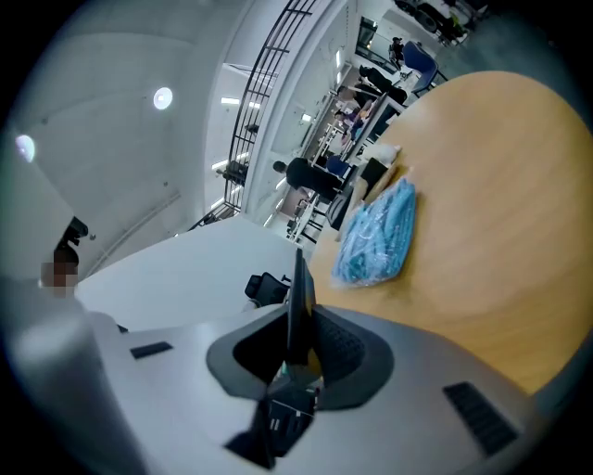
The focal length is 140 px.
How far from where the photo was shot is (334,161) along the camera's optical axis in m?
2.852

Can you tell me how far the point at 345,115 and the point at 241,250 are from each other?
3190mm

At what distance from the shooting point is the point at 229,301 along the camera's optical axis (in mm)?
1722

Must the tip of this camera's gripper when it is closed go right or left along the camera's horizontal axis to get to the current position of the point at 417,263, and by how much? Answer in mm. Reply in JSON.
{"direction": "right", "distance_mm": 194}

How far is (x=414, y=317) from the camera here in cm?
14.3

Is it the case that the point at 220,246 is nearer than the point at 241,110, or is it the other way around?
the point at 220,246

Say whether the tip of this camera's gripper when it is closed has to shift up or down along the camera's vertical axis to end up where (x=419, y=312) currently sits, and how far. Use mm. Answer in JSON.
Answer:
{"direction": "down", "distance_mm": 50}

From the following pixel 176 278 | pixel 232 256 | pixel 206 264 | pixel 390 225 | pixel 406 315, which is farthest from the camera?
pixel 232 256

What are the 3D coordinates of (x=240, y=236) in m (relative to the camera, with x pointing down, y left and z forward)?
(0.007, 1.116, 2.528)

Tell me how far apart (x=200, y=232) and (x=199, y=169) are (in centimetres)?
371.5

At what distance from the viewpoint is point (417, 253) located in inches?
7.42

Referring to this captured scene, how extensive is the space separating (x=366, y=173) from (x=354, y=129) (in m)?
1.272

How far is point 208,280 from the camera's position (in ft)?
5.756

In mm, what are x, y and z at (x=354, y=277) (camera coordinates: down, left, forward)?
(88, -114, 274)

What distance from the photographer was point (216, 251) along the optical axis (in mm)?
2101

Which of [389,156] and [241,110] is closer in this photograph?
[389,156]

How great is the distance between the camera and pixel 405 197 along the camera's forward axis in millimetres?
223

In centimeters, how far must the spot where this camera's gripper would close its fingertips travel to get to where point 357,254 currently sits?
18.9

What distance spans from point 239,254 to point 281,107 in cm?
342.8

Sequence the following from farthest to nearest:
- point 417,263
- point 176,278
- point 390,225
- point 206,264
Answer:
1. point 206,264
2. point 176,278
3. point 390,225
4. point 417,263

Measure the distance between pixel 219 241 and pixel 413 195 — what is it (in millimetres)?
2599

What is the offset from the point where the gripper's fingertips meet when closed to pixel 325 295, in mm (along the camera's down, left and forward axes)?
(141, -92, 325)

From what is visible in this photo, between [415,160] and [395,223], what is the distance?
21.2 centimetres

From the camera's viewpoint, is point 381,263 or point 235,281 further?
point 235,281

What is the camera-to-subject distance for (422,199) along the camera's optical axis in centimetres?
21.7

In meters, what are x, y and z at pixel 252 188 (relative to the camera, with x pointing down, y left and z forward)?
(-1.419, 1.420, 3.997)

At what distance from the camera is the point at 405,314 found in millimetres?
159
